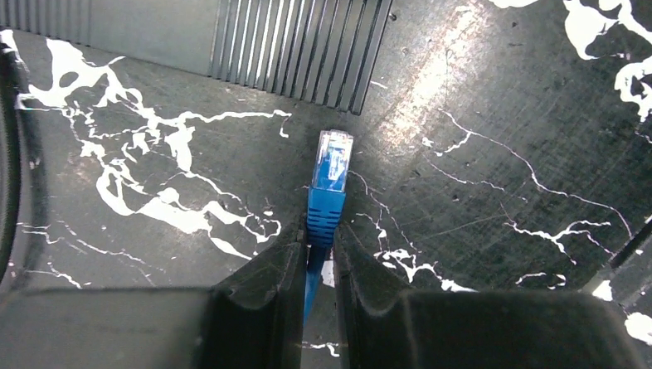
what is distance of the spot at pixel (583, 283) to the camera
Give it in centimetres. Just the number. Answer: 16.6
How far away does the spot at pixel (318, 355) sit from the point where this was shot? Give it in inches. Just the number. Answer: 7.2
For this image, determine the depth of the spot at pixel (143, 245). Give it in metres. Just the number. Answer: 0.164
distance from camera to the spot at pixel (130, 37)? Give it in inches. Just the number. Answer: 5.3
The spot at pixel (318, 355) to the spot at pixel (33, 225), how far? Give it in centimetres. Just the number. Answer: 14.8
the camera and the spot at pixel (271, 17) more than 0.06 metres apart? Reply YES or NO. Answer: YES
